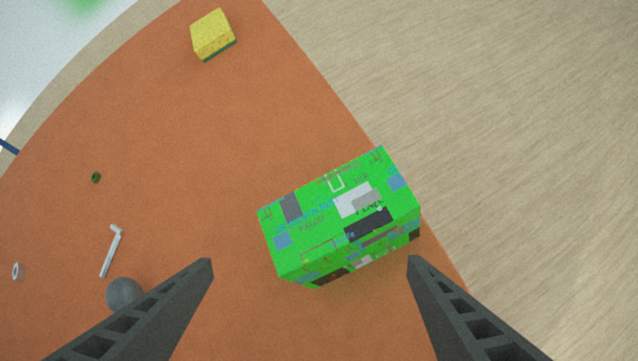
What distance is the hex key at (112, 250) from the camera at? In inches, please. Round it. 12 inches.
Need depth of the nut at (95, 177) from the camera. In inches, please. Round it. 15 inches.
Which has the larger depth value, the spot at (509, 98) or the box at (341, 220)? The spot at (509, 98).
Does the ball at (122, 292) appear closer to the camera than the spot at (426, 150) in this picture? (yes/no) Yes.
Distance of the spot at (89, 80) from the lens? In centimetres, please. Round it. 57 centimetres.
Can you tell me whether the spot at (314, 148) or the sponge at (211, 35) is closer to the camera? The spot at (314, 148).
